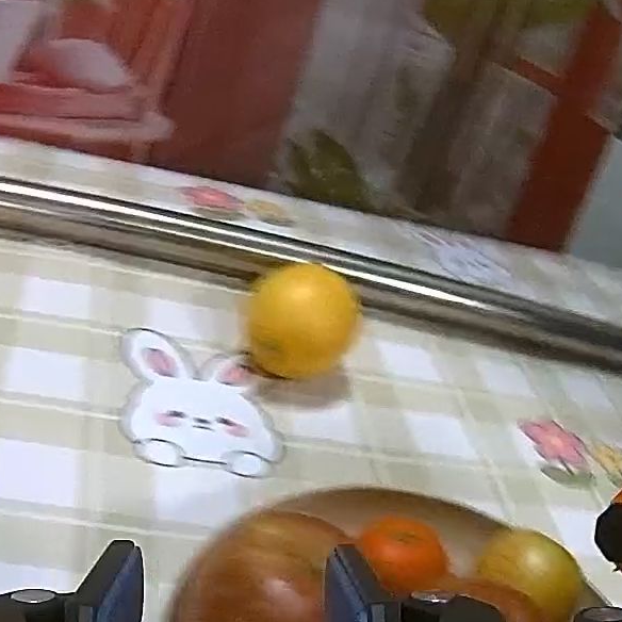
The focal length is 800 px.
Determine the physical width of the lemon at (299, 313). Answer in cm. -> Close to 6 cm.
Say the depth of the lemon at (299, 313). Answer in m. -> Somewhere near 0.37 m.
